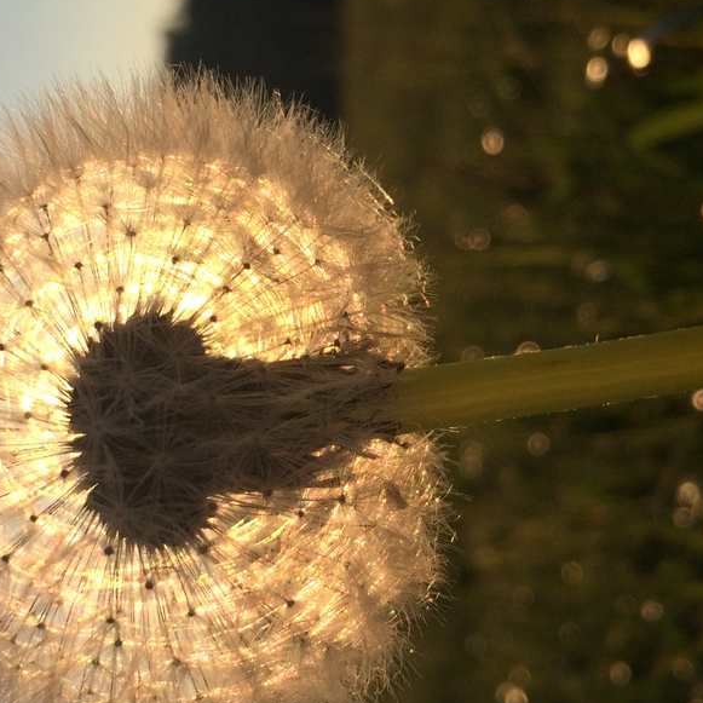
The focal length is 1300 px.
Depth estimate for the dark dandelion center at (x=208, y=426), please. Use m.
0.080 metres
Whats the length of the dark dandelion center at (x=208, y=426)
Use m.
0.019 metres
Tell me how wide the dark dandelion center at (x=208, y=426) is. Use m.
0.014 metres
